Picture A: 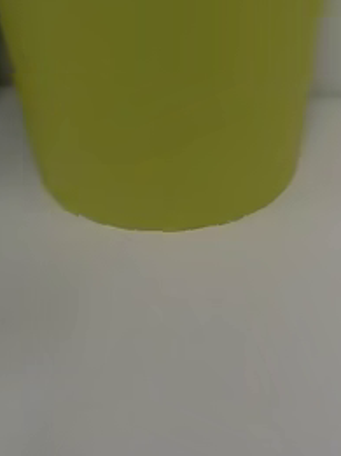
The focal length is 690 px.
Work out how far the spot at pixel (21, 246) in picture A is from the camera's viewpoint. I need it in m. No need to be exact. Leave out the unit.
0.35
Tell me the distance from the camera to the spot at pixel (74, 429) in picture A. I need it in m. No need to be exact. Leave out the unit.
0.26
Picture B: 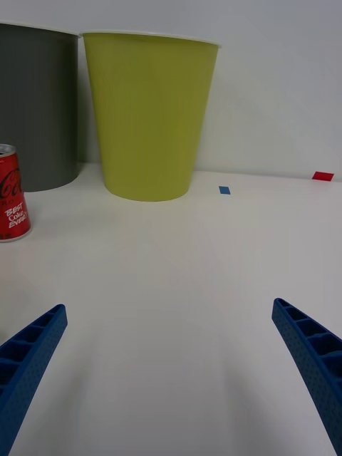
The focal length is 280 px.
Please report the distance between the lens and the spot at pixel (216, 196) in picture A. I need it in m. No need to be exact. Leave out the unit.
0.35
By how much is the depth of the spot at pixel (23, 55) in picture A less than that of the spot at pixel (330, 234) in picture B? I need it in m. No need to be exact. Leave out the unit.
0.08
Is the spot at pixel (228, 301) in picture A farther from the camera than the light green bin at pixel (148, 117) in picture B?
Nope.
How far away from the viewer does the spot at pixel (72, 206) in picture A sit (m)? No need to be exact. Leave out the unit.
0.37
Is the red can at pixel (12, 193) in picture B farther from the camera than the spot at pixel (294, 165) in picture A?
Nope.
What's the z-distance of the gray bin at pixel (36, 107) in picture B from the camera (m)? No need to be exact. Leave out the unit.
0.40
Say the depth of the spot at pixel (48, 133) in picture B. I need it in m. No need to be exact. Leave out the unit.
0.43
